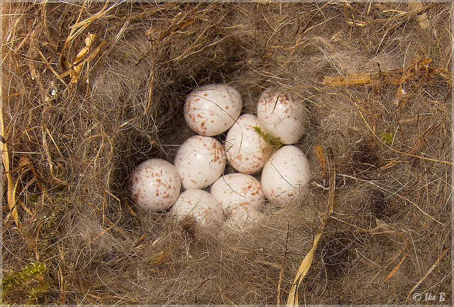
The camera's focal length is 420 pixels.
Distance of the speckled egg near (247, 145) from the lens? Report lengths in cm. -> Around 11.3 cm
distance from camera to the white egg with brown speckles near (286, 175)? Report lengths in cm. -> Around 10.8 cm
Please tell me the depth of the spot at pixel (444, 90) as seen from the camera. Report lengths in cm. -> Around 10.8 cm
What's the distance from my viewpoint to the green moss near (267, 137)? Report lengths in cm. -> Around 11.4 cm
